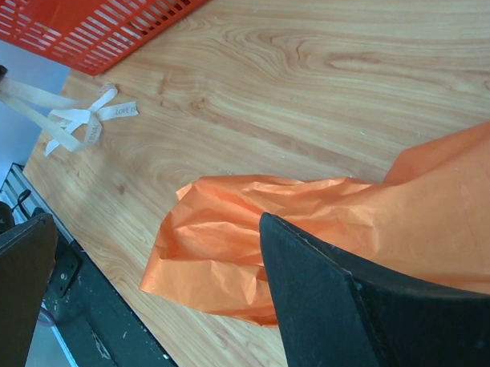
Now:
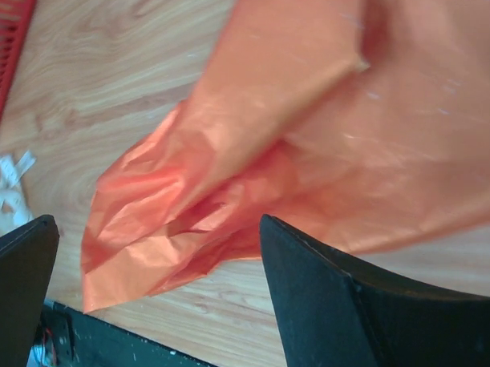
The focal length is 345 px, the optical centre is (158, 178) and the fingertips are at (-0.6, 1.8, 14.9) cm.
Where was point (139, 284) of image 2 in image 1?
[206, 300]
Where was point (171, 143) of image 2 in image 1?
[323, 210]
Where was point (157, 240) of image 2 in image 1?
[245, 275]
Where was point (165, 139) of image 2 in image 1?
[308, 197]
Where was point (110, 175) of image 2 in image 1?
[220, 184]
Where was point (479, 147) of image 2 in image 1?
out of view
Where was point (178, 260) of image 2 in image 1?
[252, 302]
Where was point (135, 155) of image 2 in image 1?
[264, 189]
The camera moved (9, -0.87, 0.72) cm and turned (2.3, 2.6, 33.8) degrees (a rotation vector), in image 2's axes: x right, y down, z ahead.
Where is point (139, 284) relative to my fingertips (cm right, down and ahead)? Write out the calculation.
Same point in image 1: (206, 300)
Lens distortion: small
With the camera's turn undone = (206, 300) rotated by (-2.3, -2.6, -33.8) degrees = (255, 270)
Parallax in x = 255 - 139 = 116 px
Pixels from centre = 255 - 158 = 97 px
Depth = (focal length * move right - pixels from centre * move ahead) / parallax = (345 * 9 - 97 * 0.72) / 116 = (3105 - 69.84) / 116 = 3035.16 / 116 = 26.2 cm
Right of the camera = (x - centre x) * depth / focal length = (139 - 158) * 26.2 / 345 = -1.4 cm
Down from the camera = (y - centre y) * depth / focal length = (284 - 178) * 26.2 / 345 = 8.0 cm
Offset = (right, down, depth) - fingertips = (-1.4, 8.0, 26.2) - (-0.6, 1.8, 14.9) = (-0.8, 6.2, 11.3) cm
Would closing now pinch that exact spot? no
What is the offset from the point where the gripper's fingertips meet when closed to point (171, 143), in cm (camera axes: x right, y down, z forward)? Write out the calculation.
Same point in image 1: (323, 210)
Lens distortion: small
With the camera's turn undone = (323, 210) rotated by (-2.3, -2.6, -33.8) degrees = (299, 132)
Parallax in x = 299 - 171 = 128 px
Pixels from centre = 299 - 158 = 141 px
Depth = (focal length * move right - pixels from centre * move ahead) / parallax = (345 * 9 - 141 * 0.72) / 128 = (3105 - 101.52) / 128 = 3003.48 / 128 = 23.5 cm
Right of the camera = (x - centre x) * depth / focal length = (171 - 158) * 23.5 / 345 = 0.9 cm
Down from the camera = (y - centre y) * depth / focal length = (143 - 178) * 23.5 / 345 = -2.4 cm
Offset = (right, down, depth) - fingertips = (0.9, -2.4, 23.5) - (-0.6, 1.8, 14.9) = (1.5, -4.2, 8.6) cm
Would closing now pinch that exact spot? no
